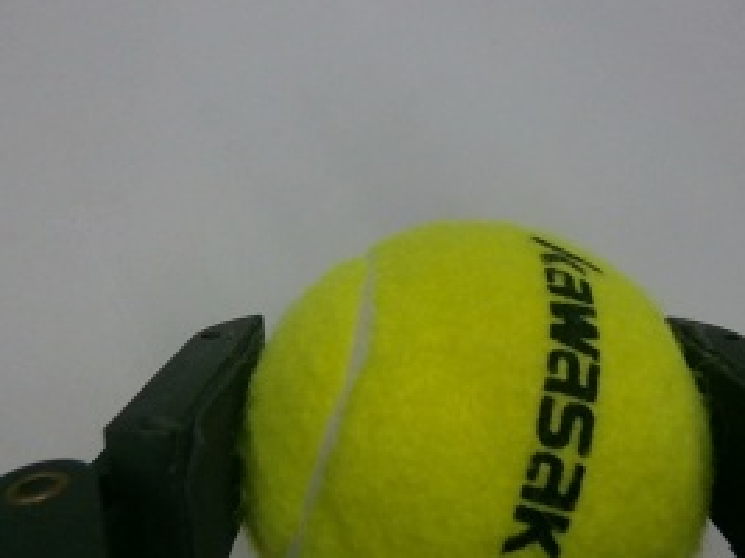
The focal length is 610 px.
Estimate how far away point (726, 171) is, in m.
0.195
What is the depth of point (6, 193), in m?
0.161
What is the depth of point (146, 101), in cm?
17.7
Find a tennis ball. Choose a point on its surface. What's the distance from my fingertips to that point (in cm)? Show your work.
Where the fingertips would meet: pixel (459, 367), depth ~ 11.2 cm
Tennis ball: pixel (475, 447), depth ~ 6.4 cm
Forward = object depth - fingertip depth = 6.4 - 11.2 = -4.8 cm
Right of the fingertips ~ -0.2 cm
Down from the fingertips ~ 0.5 cm
Total distance = sqrt(forward**2 + right**2 + down**2) = sqrt((-4.8)**2 + (-0.2)**2 + 0.5**2) = 4.8 cm
